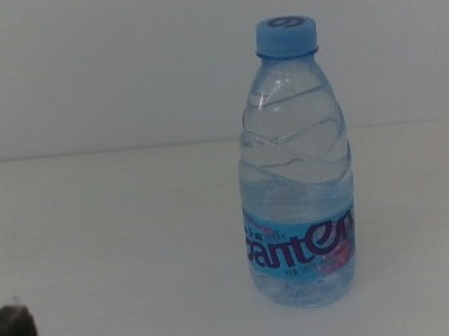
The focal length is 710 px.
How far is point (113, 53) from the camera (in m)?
0.62
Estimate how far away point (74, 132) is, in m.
0.66
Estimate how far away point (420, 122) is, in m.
0.64
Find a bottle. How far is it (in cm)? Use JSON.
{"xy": [296, 172], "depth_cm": 37.2}
